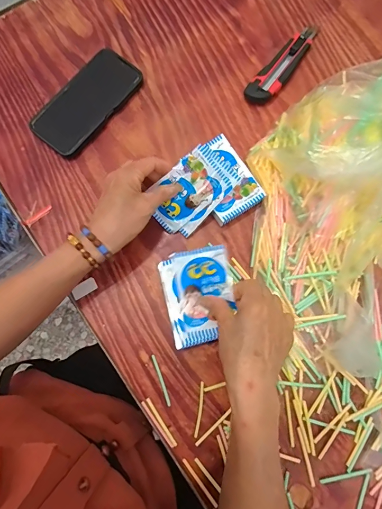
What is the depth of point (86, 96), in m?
0.46
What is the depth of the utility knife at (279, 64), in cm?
48.2
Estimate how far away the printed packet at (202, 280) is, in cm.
39.7
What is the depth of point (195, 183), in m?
0.41
